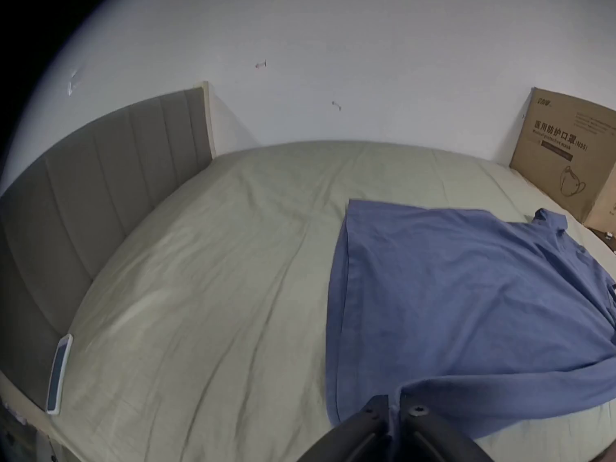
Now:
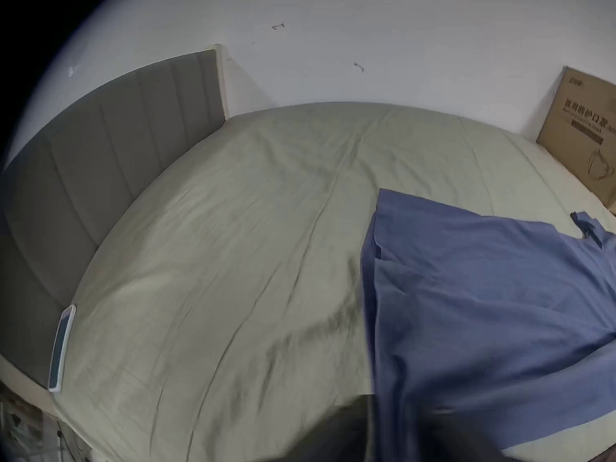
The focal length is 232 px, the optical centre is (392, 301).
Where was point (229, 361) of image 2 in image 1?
[212, 392]
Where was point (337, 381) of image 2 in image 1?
[304, 410]
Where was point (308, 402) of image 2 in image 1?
[279, 429]
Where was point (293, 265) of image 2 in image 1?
[267, 306]
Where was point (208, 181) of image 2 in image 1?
[194, 223]
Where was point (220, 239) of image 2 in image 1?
[204, 281]
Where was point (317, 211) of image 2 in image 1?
[290, 254]
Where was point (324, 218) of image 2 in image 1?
[296, 261]
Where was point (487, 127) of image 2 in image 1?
[460, 157]
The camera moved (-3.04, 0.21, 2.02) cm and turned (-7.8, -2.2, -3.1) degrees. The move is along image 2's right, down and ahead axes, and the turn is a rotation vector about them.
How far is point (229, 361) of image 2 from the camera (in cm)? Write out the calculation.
In image 1: (212, 392)
Lens distortion: too large to triangulate
Depth by eye ~ 16.9 cm
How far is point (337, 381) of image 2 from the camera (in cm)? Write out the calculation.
In image 1: (304, 410)
Lens distortion: too large to triangulate
Depth by eye ~ 17.7 cm
